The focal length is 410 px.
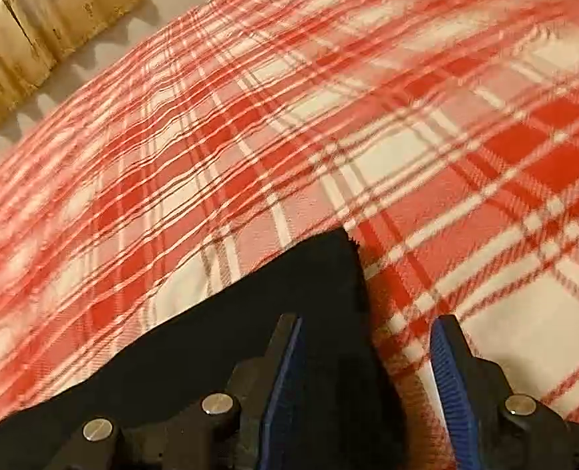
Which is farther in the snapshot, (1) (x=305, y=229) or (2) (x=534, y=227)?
(1) (x=305, y=229)

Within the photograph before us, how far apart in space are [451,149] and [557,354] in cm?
14.4

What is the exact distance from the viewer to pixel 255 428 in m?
0.08

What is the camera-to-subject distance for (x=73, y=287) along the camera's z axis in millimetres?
395

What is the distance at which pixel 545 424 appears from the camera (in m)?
0.07

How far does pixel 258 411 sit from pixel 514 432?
0.183ft

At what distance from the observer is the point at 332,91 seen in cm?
38.9

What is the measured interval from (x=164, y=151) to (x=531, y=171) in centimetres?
42.2

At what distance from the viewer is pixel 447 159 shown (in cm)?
22.2

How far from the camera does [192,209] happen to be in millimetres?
365

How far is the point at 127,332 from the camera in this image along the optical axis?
0.30 metres

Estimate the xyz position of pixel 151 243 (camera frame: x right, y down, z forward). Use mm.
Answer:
(-127, 8, 363)

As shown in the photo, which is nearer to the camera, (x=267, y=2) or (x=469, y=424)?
(x=469, y=424)

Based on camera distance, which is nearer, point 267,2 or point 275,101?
point 275,101

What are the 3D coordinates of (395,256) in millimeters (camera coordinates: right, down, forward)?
(50, 11, 191)

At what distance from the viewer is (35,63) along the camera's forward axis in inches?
66.78

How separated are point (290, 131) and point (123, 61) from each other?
108.5 cm

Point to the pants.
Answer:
(200, 360)
